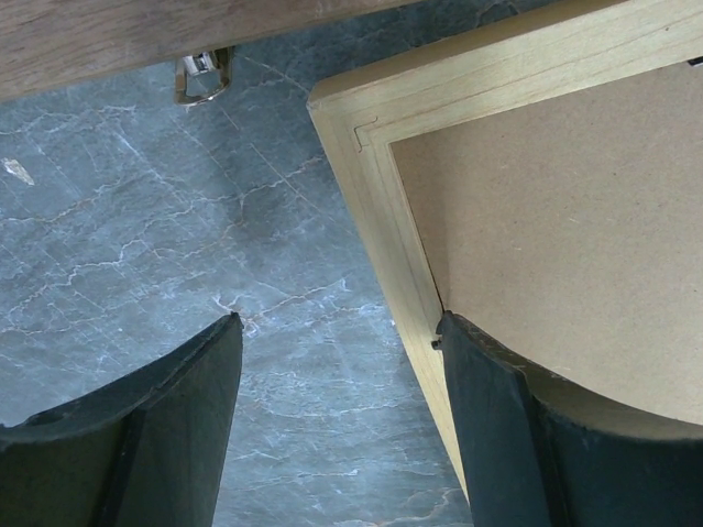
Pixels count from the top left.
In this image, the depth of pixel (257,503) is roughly 28.8cm.
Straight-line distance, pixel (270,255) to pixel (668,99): 11.8cm.
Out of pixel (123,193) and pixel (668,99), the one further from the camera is pixel (123,193).
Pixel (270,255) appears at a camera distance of 16.0cm.
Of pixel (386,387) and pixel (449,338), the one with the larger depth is pixel (386,387).
